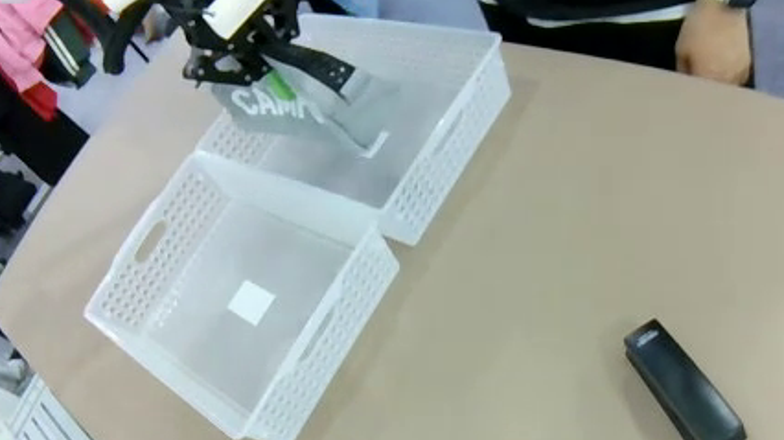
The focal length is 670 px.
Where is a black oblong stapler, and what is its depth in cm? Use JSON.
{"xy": [711, 429], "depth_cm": 38.3}
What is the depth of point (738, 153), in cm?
52.4
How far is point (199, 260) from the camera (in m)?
0.712
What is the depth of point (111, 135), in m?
0.939
